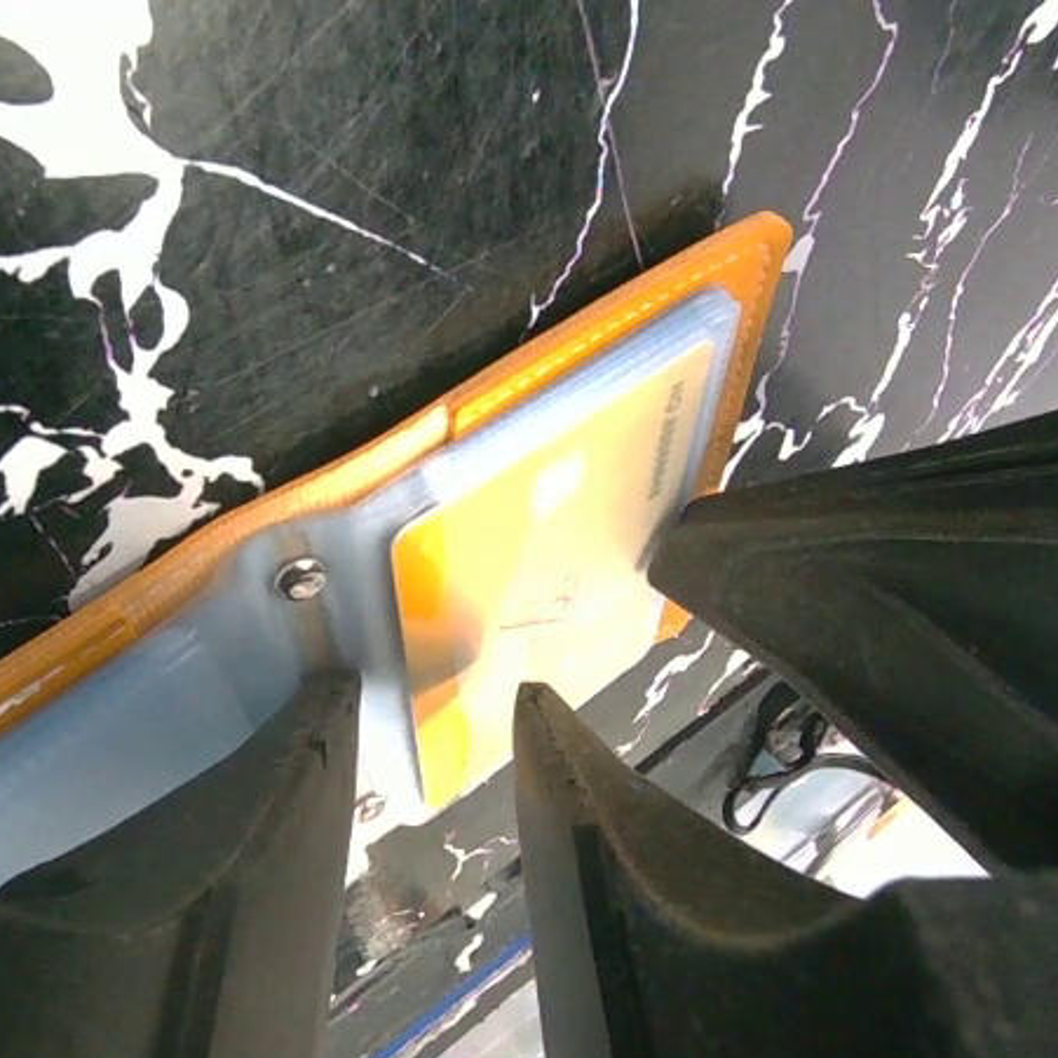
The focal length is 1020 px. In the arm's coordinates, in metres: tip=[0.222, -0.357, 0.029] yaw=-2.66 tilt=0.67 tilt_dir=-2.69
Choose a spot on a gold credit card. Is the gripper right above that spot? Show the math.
Gold credit card: at (521, 587)
Spot straight below the gripper: (422, 687)
Offset right in the picture ~ 0.019 m
Offset up in the picture ~ 0.010 m
Picture right, in the arm's axes = (cos(yaw), sin(yaw)) = (cos(-2.66), sin(-2.66)) = (-0.886, -0.463)
Picture up, in the arm's axes = (-sin(yaw), cos(yaw)) = (0.463, -0.886)
Move = offset right * picture right + offset up * picture up = 0.019 * (-0.886, -0.463) + 0.010 * (0.463, -0.886) = (-0.012, -0.018) m
Goal = tip + move = (0.222, -0.357) + (-0.012, -0.018) = (0.210, -0.375) m
Length of the move = sqrt((-0.012)**2 + (-0.018)**2) = 0.022 m
Lined up (within 0.02 m)? 0.022 >= 0.02, so no
